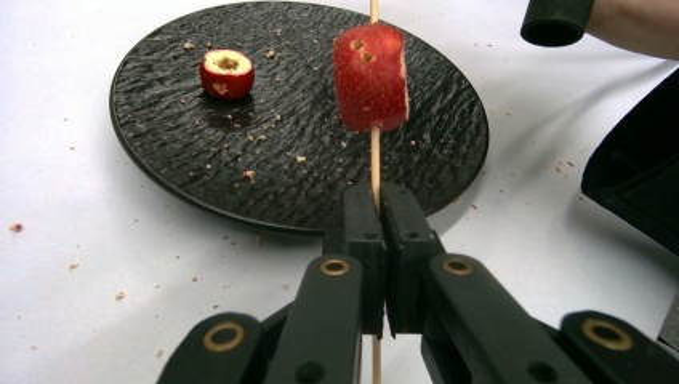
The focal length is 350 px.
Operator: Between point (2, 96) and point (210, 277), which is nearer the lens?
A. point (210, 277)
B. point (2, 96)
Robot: A
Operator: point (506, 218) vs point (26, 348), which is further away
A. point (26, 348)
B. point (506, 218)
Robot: B
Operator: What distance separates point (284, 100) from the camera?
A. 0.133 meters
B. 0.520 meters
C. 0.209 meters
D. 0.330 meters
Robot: C
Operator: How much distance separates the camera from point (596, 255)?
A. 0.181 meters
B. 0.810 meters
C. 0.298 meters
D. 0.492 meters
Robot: A
